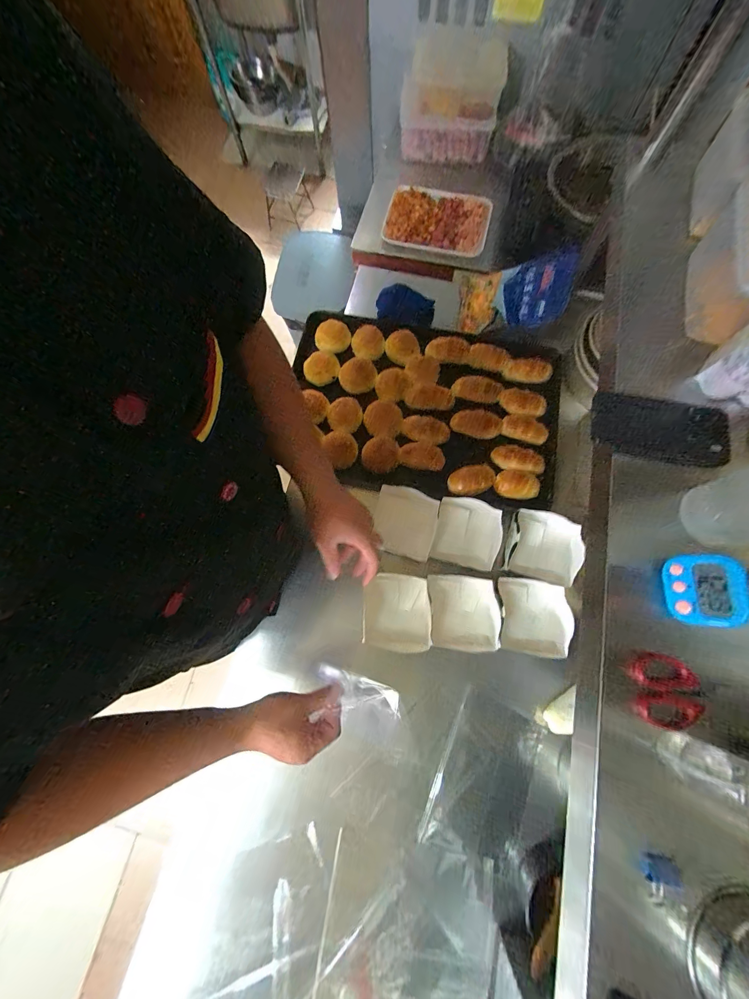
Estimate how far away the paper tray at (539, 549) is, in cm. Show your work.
Opposite edges: (511, 537), (585, 557)
True size ≈ 14.8 cm
Apparent size = √((585 - 511)² + (557 - 537)²) = 77 px
Focal length ≈ 340 px
Depth = focal length × true size / apparent size = 340 × 14.8 / 77 = 65.4 cm
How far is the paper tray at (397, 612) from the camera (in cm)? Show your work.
Opposite edges: (398, 573), (398, 653)
True size ≈ 15.1 cm
Apparent size = 653 - 573 = 80 px
Depth = focal length × true size / apparent size = 340 × 15.1 / 80 = 64.2 cm
